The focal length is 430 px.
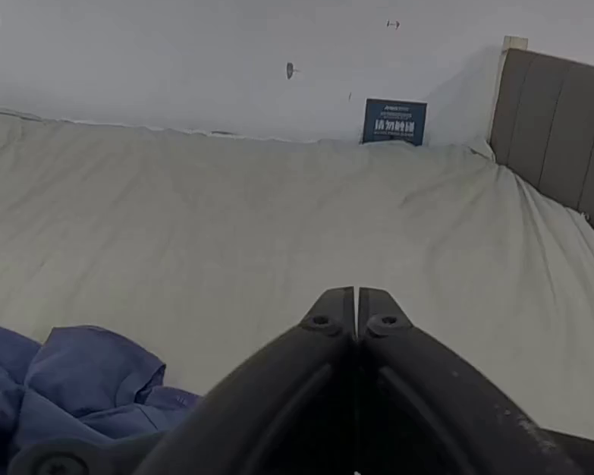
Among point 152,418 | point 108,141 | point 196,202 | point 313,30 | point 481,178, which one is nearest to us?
point 152,418

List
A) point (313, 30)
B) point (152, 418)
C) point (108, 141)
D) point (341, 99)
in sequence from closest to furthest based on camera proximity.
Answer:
point (152, 418), point (108, 141), point (313, 30), point (341, 99)

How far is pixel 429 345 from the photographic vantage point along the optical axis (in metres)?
0.088

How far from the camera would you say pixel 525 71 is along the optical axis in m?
0.874

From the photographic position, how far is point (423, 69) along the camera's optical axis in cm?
109.6

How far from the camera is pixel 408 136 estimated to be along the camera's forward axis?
1191mm

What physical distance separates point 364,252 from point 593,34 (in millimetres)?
1097

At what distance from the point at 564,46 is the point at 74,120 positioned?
153.5 centimetres

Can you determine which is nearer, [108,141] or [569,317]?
[569,317]

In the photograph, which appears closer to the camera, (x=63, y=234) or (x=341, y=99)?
(x=63, y=234)

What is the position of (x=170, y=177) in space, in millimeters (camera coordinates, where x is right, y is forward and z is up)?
(-248, 823, 107)

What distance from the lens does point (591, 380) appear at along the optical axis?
1.263ft

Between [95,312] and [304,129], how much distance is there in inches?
33.62

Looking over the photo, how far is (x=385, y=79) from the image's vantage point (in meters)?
1.113

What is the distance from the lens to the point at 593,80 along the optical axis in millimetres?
610

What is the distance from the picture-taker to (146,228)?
2.116 feet

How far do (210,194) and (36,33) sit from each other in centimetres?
86.9

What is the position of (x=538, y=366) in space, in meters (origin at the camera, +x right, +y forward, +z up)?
(0.251, 0.419, -0.157)

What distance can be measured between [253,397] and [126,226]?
0.622 metres

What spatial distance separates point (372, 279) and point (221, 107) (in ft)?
2.586

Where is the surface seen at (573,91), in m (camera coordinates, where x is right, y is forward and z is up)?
(0.530, 0.673, 0.253)

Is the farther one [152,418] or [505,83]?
[505,83]

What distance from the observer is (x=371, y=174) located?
0.903 m
